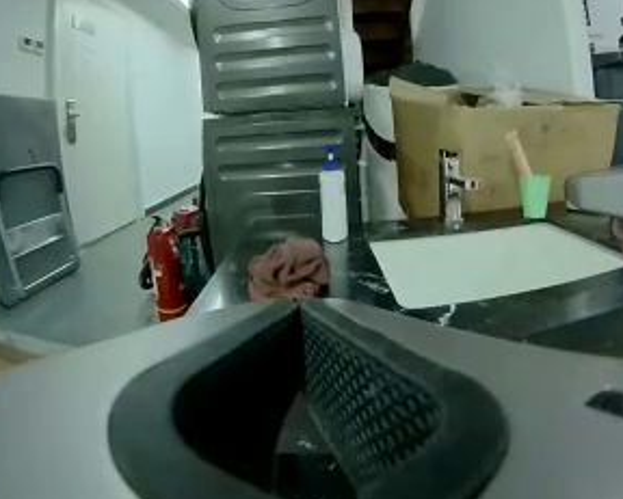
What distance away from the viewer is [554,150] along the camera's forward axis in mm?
729

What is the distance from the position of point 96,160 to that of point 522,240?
2.820 meters

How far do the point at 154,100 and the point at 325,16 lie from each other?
9.844ft

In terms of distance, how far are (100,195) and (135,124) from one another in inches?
34.53

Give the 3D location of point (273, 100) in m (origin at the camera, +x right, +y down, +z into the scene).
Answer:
(-0.118, -0.458, 0.938)

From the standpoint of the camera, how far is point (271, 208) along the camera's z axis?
41.96 inches

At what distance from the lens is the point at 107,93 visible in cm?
230.9

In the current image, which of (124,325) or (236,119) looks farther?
(124,325)

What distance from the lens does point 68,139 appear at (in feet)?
6.407

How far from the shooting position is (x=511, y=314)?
1.320 ft

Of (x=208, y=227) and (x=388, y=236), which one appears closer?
(x=388, y=236)

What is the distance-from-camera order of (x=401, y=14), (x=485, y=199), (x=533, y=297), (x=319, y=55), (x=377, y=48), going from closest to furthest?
(x=533, y=297), (x=485, y=199), (x=319, y=55), (x=401, y=14), (x=377, y=48)

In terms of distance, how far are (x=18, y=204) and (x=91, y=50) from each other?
1536mm

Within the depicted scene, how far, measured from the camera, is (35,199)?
153.5 cm

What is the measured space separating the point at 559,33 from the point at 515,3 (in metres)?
0.308

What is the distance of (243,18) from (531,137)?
0.919 metres

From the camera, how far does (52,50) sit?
1608mm

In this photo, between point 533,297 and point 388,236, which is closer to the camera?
point 533,297

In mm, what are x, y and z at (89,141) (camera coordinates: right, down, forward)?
(-1772, -749, 2187)

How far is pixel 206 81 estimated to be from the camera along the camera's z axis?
0.912 metres

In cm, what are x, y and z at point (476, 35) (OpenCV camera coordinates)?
(90.2, -105.3, 135.6)

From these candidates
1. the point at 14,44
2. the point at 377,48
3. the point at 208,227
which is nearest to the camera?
the point at 208,227

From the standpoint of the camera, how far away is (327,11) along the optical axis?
2.731ft
